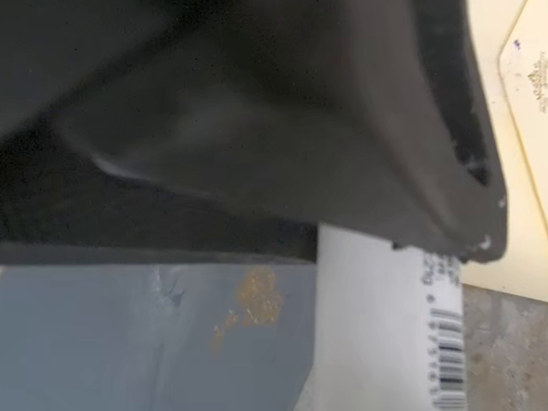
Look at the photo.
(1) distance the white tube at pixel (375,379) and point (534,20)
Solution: about 10.5 in
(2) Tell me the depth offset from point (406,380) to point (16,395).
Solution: about 4.6 in
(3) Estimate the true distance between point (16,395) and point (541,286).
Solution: about 8.4 in
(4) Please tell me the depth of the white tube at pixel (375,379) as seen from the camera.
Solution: about 3.0 in
